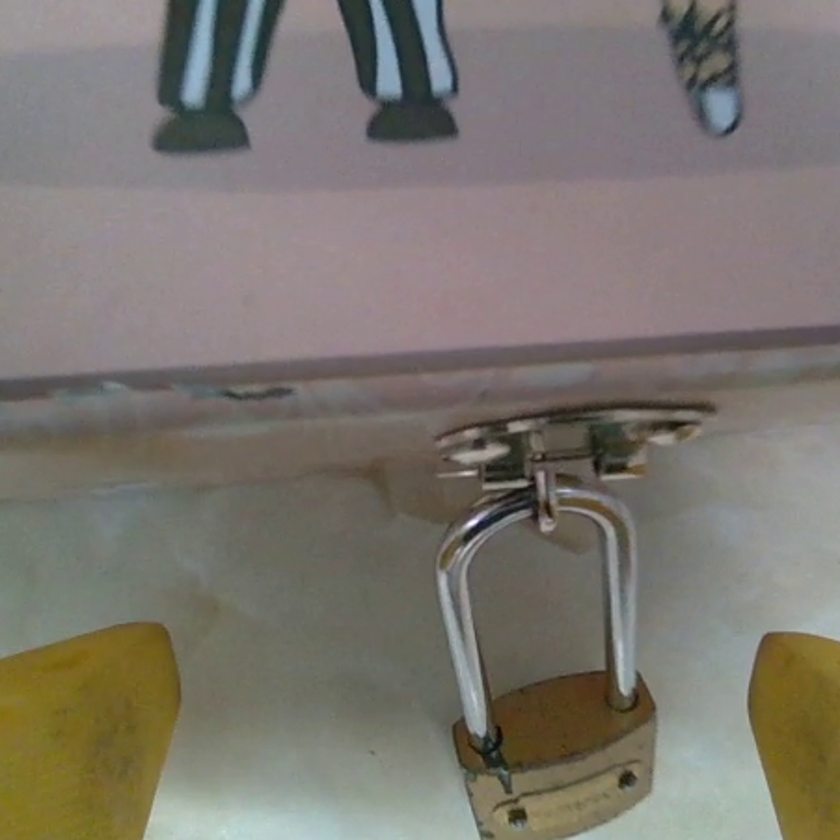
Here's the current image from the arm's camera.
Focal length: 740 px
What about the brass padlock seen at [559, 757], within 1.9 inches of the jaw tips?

yep

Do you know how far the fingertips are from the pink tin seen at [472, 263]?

around 61 millimetres

